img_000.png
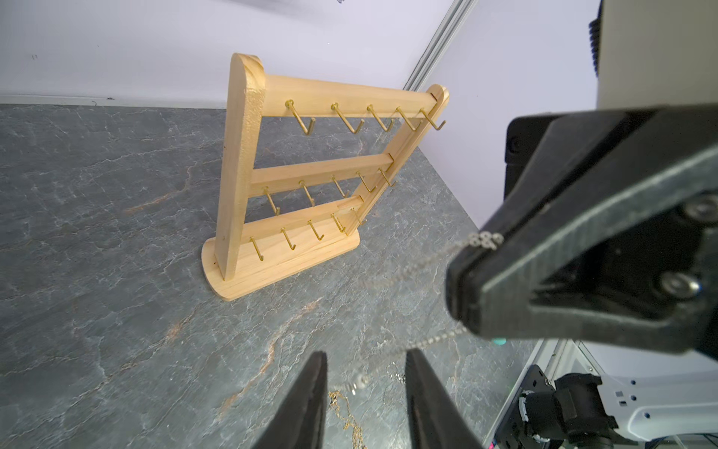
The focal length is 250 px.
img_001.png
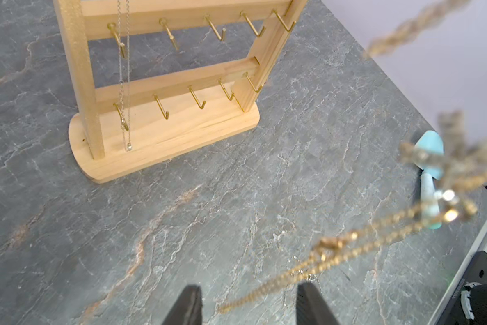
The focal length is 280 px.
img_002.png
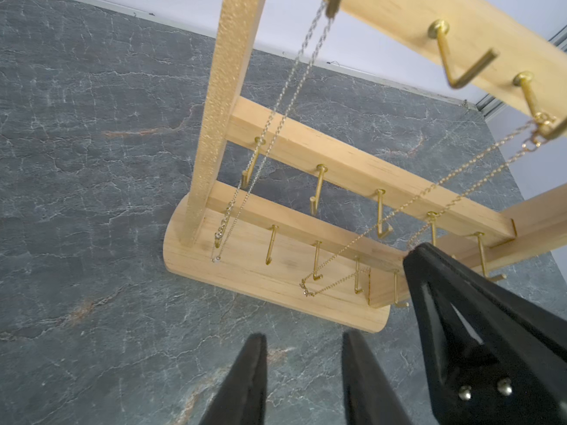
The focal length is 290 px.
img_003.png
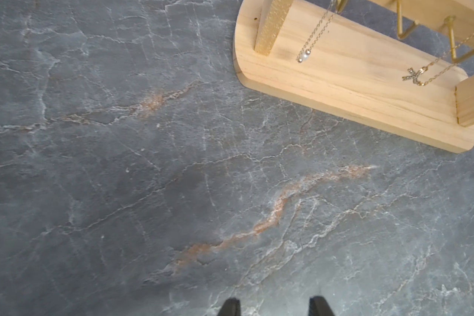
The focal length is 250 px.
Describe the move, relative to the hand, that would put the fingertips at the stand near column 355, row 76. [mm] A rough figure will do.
Right 76mm, up 56mm, forward 171mm.

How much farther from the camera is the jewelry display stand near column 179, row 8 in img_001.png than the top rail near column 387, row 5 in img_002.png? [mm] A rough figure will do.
133mm.

